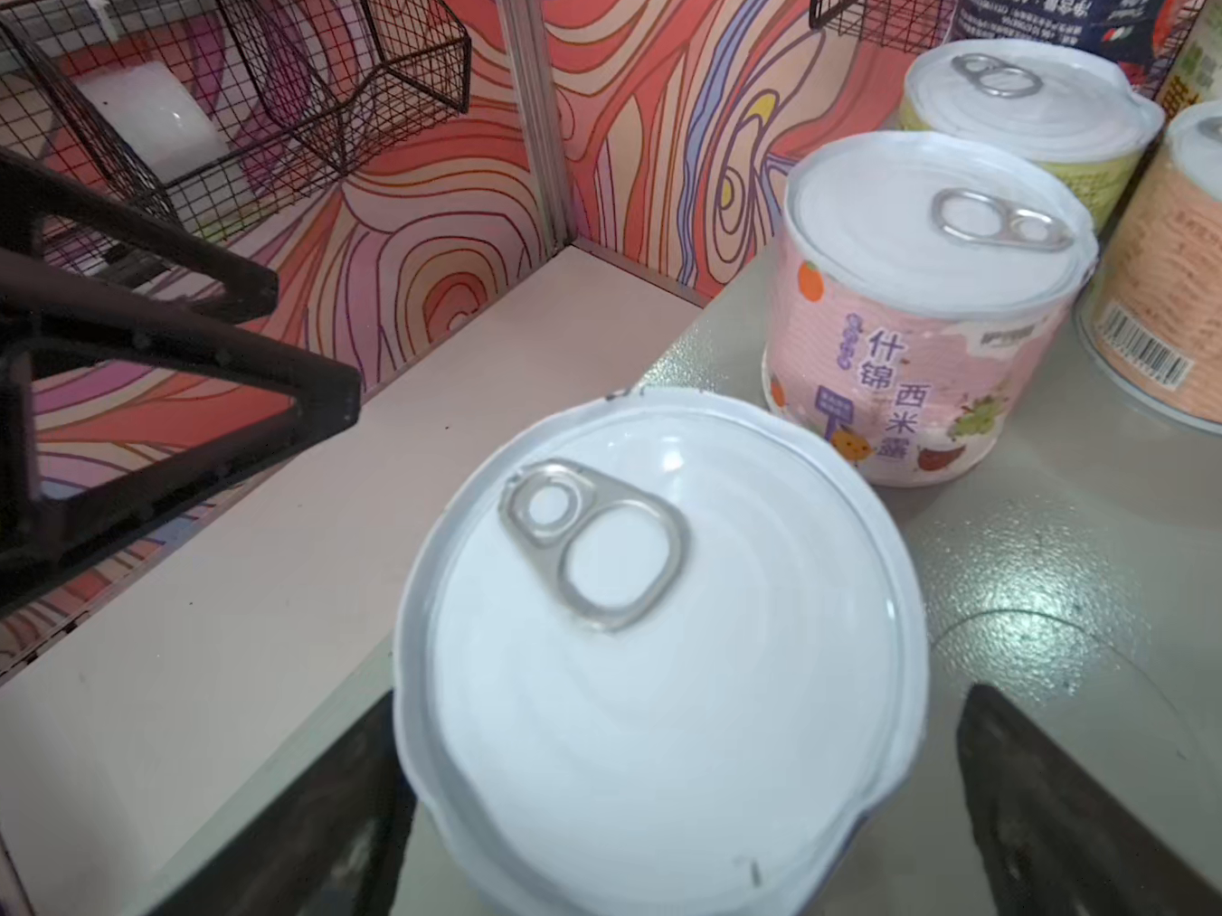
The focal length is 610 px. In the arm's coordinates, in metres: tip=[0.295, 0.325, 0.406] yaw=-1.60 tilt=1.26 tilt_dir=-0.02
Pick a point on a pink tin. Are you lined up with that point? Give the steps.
Pink tin: at (940, 249)
Spot straight below the gripper: (671, 720)
Offset right in the image ≈ 0.065 m
Offset up in the image ≈ 0.092 m
Image right, in the arm's axes = (cos(yaw), sin(yaw)) = (cos(-1.60), sin(-1.60)) = (-0.029, -1.000)
Image up, in the arm's axes = (-sin(yaw), cos(yaw)) = (1.000, -0.029)
Move = offset right × image right + offset up × image up = 0.065 × (-0.029, -1.000) + 0.092 × (1.000, -0.029) = (0.090, -0.068) m
Goal = tip + move = (0.295, 0.325) + (0.090, -0.068) = (0.385, 0.257) m
Distance to move = √(0.090² + (-0.068)²) = 0.113 m
Lined up (within 0.02 m)? 0.113 ≥ 0.02, so no
